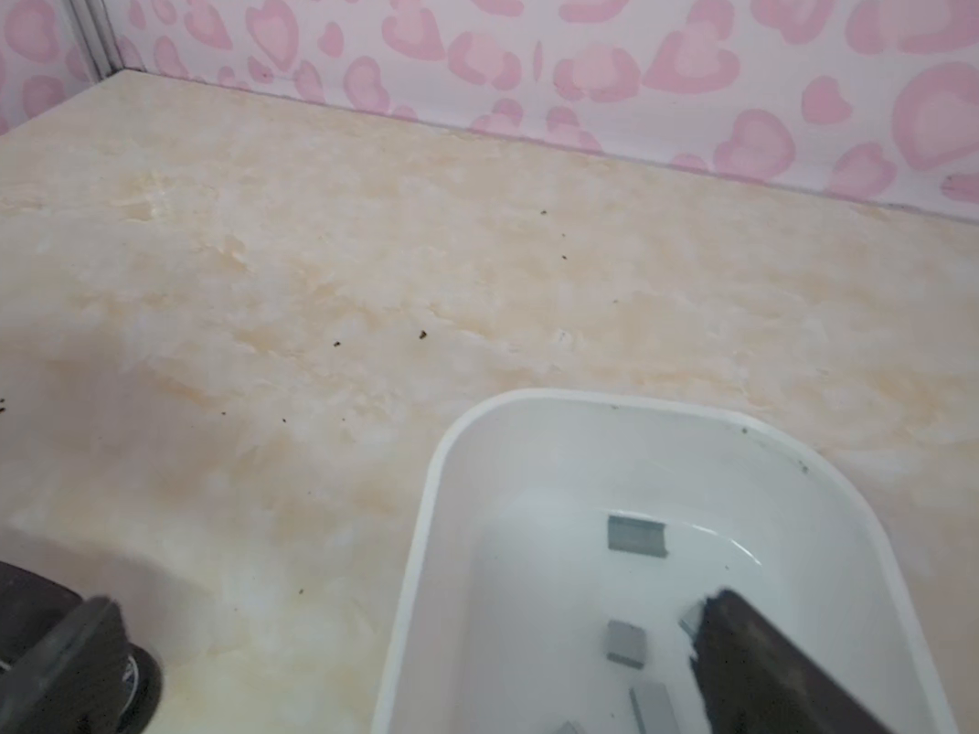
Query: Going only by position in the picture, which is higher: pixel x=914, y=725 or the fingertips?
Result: The fingertips are higher in the picture.
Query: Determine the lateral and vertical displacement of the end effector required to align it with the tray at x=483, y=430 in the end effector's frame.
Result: Move 3.6 centimetres right and 8.9 centimetres down.
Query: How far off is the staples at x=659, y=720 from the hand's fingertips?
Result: About 19.5 centimetres from the staples at x=659, y=720.
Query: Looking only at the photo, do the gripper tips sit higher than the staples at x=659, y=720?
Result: Yes.
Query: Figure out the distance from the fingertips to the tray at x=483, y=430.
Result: Something like 17.7 centimetres.
